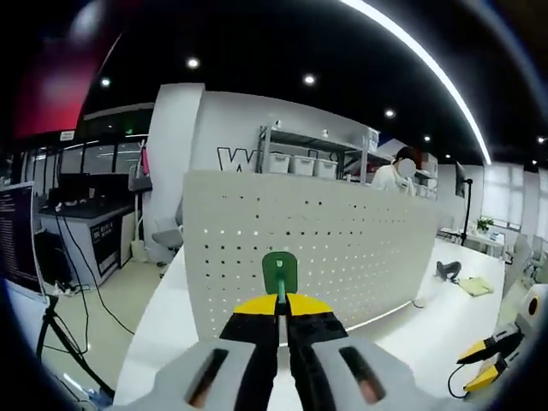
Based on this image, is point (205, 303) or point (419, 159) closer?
point (205, 303)

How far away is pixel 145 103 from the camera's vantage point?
225.1 centimetres

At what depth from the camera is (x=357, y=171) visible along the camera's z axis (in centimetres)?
301.3

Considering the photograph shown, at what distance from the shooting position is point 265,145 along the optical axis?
6.598ft

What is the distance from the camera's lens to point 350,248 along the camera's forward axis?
13.16 inches

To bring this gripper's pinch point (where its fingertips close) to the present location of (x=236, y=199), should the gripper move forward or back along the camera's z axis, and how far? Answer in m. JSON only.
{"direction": "forward", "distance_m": 0.139}

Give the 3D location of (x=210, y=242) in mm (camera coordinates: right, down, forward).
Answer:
(-106, 51, 262)

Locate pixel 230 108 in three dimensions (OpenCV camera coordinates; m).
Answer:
(-0.737, -1.559, 2.402)

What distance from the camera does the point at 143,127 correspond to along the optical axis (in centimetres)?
235.3

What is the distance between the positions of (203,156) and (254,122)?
0.935 meters

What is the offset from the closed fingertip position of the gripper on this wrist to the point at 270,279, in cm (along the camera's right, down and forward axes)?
(-0.4, 0.0, -0.1)

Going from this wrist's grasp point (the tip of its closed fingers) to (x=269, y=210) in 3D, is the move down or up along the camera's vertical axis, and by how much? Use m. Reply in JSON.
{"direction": "up", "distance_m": 0.050}

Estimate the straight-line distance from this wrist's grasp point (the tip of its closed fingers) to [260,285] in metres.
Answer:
0.192

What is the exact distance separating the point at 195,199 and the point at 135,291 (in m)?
1.896

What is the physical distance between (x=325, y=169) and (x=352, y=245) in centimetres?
214.7

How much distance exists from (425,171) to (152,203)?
5447mm

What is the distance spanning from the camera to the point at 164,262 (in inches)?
78.68

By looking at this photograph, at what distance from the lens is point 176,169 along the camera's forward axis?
2076 millimetres

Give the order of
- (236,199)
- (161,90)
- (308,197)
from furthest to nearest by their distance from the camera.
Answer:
(161,90)
(308,197)
(236,199)

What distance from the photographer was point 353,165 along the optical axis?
9.945 ft

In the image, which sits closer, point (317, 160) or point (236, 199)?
point (236, 199)

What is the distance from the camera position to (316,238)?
309 mm

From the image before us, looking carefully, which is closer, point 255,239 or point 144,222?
point 255,239

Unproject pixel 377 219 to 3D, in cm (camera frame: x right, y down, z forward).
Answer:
(20.8, 2.1, 34.3)

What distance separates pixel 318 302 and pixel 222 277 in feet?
0.761

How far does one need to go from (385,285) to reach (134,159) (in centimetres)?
364.0

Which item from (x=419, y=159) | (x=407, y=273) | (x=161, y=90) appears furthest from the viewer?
(x=419, y=159)
